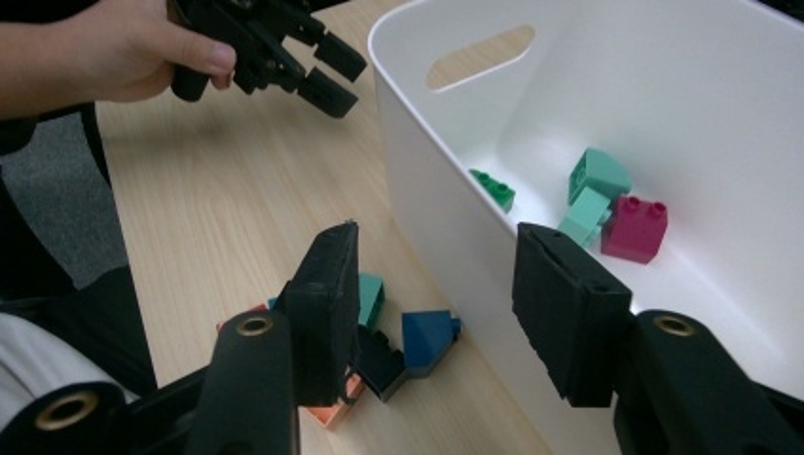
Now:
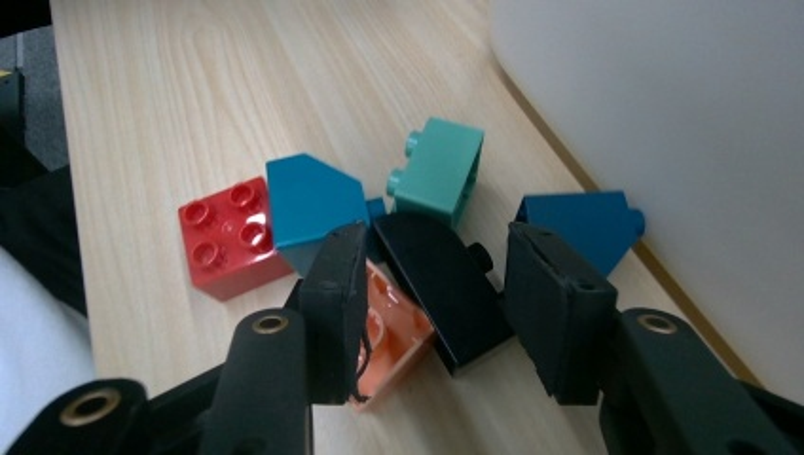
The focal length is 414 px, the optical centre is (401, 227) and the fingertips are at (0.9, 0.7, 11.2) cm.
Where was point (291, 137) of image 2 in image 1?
[277, 272]
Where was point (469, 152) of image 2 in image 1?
[375, 290]
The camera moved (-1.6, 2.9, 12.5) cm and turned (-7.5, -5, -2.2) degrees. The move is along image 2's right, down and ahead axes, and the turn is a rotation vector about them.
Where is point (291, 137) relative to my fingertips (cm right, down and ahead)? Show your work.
In image 1: (277, 272)
Lens distortion: small
Corrected for the turn = (277, 272) rotated by (7.5, 5, 2.2) degrees = (315, 213)
Parallax in y = 213 - 137 = 76 px
Pixels from centre = 213 - 227 = -14 px
Depth = (focal length * move down - pixels from centre * move ahead) / parallax = (414 * 2.9 - (-14) * 12.5) / 76 = (1200.6 - (-175)) / 76 = 1375.6 / 76 = 18.1 cm
Right of the camera = (x - centre x) * depth / focal length = (291 - 401) * 18.1 / 414 = -4.8 cm
Down from the camera = (y - centre y) * depth / focal length = (137 - 227) * 18.1 / 414 = -3.9 cm
From the fingertips = (right, down, depth) - fingertips = (-4.8, -3.9, 18.1) - (0.9, 0.7, 11.2) = (-5.7, -4.6, 6.9) cm
Would closing now pinch that exact spot? no
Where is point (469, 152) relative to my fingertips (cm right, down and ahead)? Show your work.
In image 1: (375, 290)
Lens distortion: small
Corrected for the turn = (375, 290) rotated by (7.5, 5, 2.2) degrees = (410, 235)
Parallax in y = 235 - 152 = 83 px
Pixels from centre = 235 - 227 = 8 px
Depth = (focal length * move down - pixels from centre * move ahead) / parallax = (414 * 2.9 - 8 * 12.5) / 83 = (1200.6 - 100) / 83 = 1100.6 / 83 = 13.3 cm
Right of the camera = (x - centre x) * depth / focal length = (469 - 401) * 13.3 / 414 = 2.2 cm
Down from the camera = (y - centre y) * depth / focal length = (152 - 227) * 13.3 / 414 = -2.4 cm
From the fingertips = (right, down, depth) - fingertips = (2.2, -2.4, 13.3) - (0.9, 0.7, 11.2) = (1.3, -3.1, 2.1) cm
Would closing now pinch that exact spot? no
